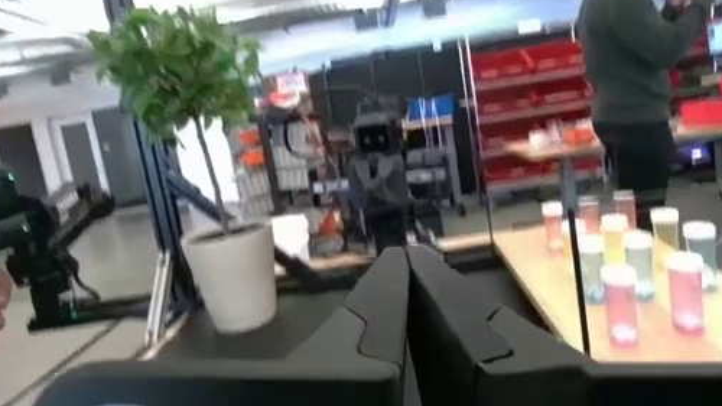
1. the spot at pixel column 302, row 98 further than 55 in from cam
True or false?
True.
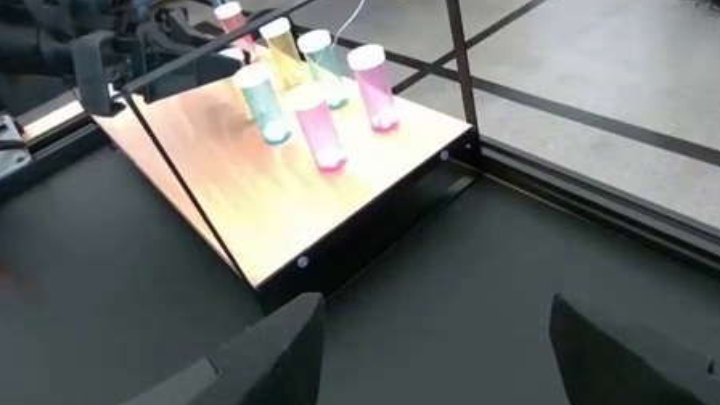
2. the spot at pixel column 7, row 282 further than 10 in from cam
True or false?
True.
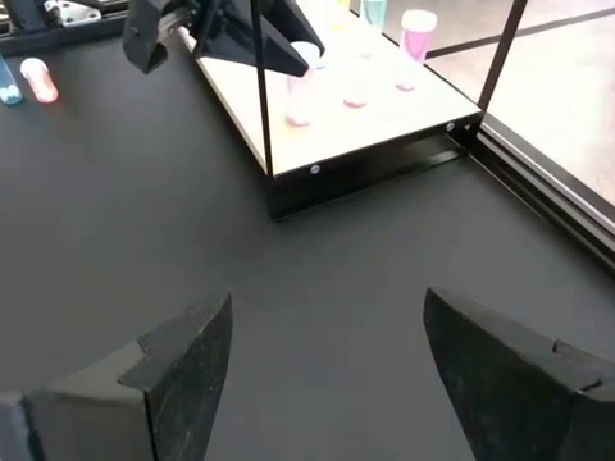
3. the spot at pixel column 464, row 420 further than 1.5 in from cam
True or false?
True.
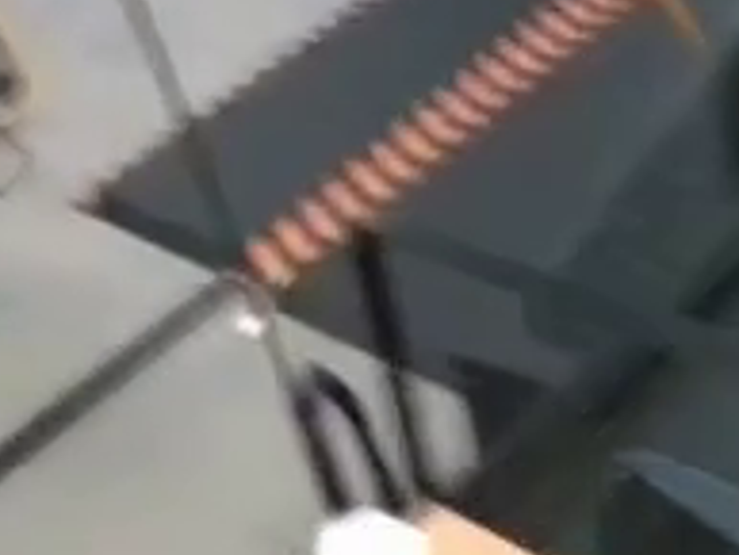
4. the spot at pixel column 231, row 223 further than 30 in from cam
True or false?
True.
